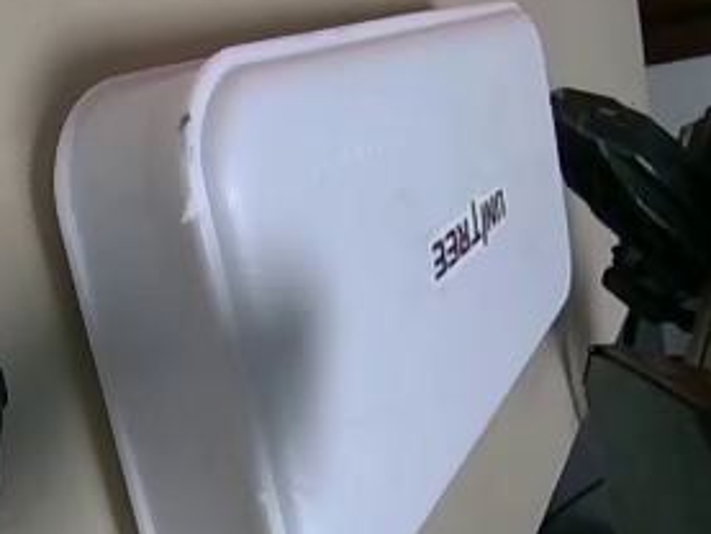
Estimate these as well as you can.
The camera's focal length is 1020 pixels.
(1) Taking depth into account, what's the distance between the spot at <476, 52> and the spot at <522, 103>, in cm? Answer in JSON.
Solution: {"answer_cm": 4.0}
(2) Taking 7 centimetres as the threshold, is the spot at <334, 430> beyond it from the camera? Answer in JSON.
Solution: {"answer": true}
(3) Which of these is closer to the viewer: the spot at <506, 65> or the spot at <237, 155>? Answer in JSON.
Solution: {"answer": "spot at <237, 155>"}
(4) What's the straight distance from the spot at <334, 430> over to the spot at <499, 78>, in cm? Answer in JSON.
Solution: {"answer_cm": 12.9}
